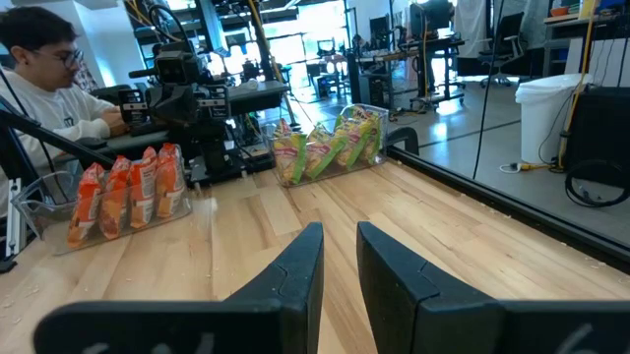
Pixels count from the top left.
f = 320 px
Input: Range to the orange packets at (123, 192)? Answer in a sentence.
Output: The z-distance from the camera to the orange packets at (123, 192) is 0.5 m.
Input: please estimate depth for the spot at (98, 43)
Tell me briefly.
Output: The depth of the spot at (98, 43) is 4.3 m.
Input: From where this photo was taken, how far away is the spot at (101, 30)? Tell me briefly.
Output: The depth of the spot at (101, 30) is 4.3 m.
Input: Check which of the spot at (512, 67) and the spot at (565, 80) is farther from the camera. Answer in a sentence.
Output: Looking at the spot at (512, 67) and the spot at (565, 80), the one further back is the spot at (512, 67).
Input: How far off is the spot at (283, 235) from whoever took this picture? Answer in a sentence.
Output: The spot at (283, 235) appears at a camera distance of 0.5 m.
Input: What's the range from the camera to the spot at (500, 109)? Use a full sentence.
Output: The camera's distance to the spot at (500, 109) comes out to 4.3 m.
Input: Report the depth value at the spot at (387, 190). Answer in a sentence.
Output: The distance from the camera to the spot at (387, 190) is 0.6 m.
